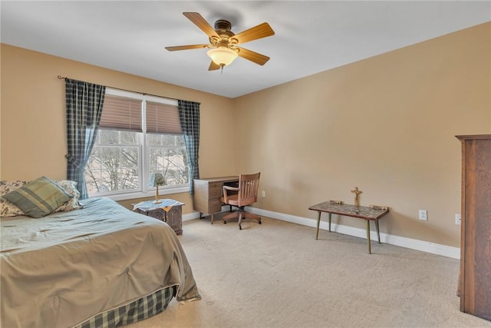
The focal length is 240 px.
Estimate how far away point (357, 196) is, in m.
3.309
